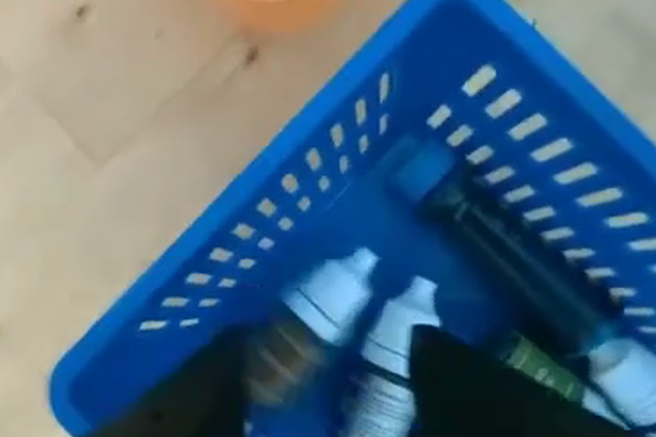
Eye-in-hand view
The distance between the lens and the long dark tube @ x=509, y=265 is 148 mm.
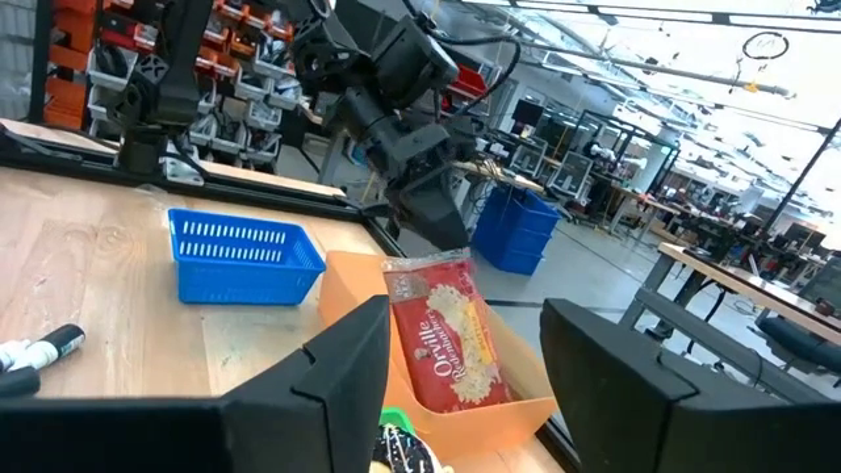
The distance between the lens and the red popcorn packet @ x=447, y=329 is 373 mm.
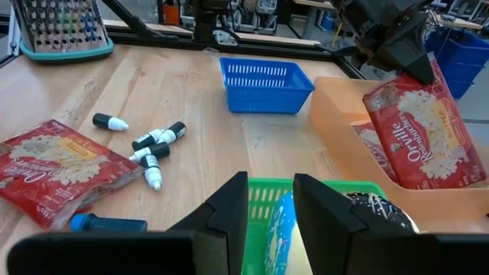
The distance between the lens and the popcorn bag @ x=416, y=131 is 298 mm.
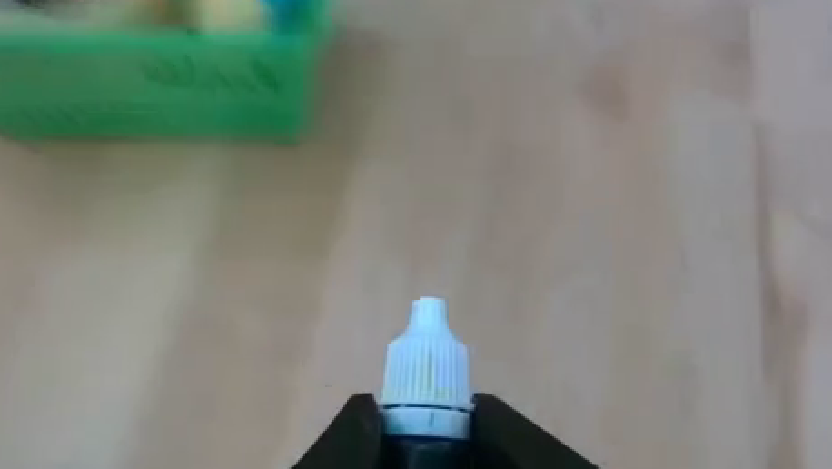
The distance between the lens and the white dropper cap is 99 mm.
